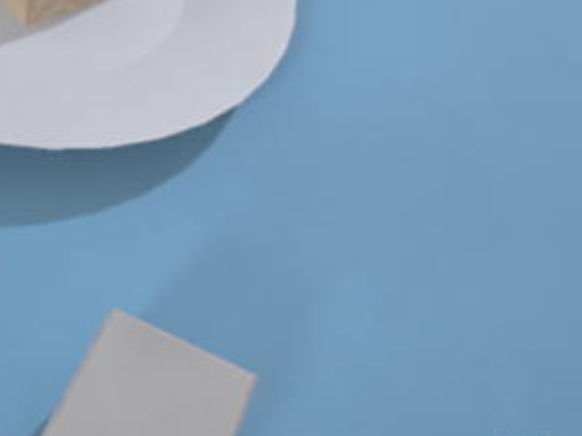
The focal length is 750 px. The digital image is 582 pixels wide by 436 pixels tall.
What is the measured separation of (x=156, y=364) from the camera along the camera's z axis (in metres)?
0.182

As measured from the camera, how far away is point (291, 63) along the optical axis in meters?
0.330

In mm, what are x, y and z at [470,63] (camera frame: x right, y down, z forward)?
(88, -77, 374)

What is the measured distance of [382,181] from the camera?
1.017 feet

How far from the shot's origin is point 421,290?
0.286 meters

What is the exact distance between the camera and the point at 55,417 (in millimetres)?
167

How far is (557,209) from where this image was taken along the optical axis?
33.7 centimetres

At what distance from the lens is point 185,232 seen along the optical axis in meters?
0.264

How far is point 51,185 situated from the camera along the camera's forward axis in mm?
255

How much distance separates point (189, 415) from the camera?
0.178 meters
